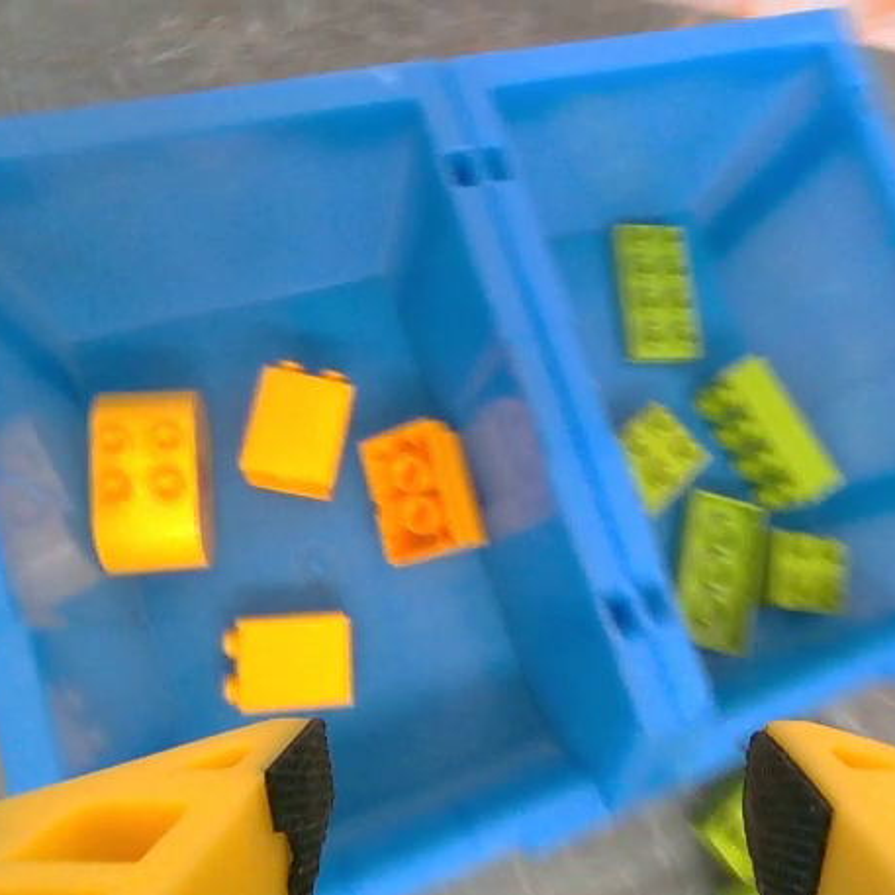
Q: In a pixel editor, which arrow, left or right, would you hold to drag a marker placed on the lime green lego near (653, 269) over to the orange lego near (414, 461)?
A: left
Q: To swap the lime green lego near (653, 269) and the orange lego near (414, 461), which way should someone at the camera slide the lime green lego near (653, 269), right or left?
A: left
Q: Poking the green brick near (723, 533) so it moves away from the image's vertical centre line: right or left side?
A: left
